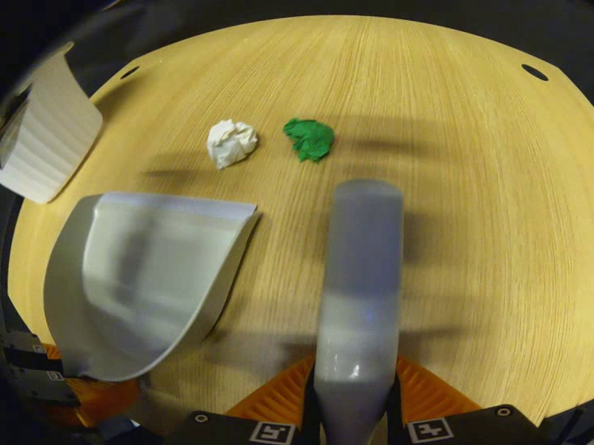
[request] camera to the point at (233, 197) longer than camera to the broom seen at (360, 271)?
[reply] Yes
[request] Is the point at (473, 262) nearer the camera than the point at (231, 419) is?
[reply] No
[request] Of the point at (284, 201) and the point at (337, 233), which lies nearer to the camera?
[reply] It's the point at (337, 233).
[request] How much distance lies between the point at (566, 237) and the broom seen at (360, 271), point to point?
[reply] approx 198mm
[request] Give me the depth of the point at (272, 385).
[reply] 97mm from the camera.
